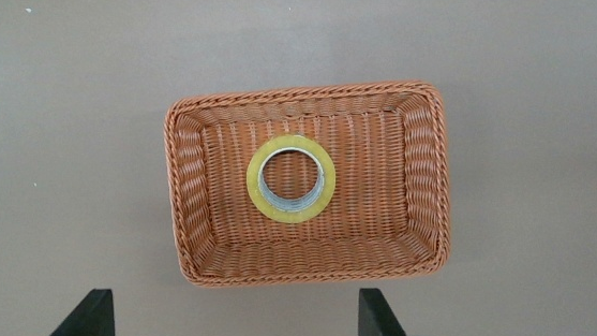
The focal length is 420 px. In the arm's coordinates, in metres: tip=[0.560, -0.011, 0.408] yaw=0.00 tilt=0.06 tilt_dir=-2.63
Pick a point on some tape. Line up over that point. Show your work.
Tape: at (291, 179)
Going straight down, the gripper lands at: (272, 155)
Offset right in the picture ≈ 0.024 m
Offset up in the picture ≈ -0.040 m
Picture right, in the arm's axes = (cos(yaw), sin(yaw)) = (cos(0.00), sin(0.00)) = (1.000, 0.000)
Picture up, in the arm's axes = (-sin(yaw), cos(yaw)) = (0.000, 1.000)
Move = offset right * picture right + offset up * picture up = 0.024 * (1.000, 0.000) + (-0.040) * (0.000, 1.000) = (0.024, -0.040) m
Goal = tip + move = (0.560, -0.011) + (0.024, -0.040) = (0.584, -0.051) m
Distance to move = sqrt(0.024^2 + (-0.040)^2) = 0.047 m
Lined up already (within 0.02 m)? 0.047 >= 0.02, so no
